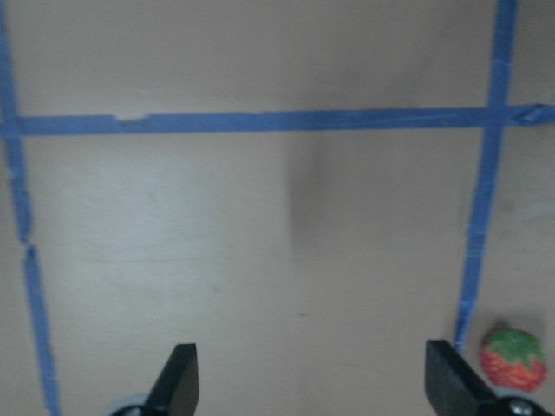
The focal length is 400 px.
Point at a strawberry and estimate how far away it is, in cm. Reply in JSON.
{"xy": [512, 353], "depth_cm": 21.4}
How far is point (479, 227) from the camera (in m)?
0.218
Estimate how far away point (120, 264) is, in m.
0.227
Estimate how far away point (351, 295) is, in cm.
22.9
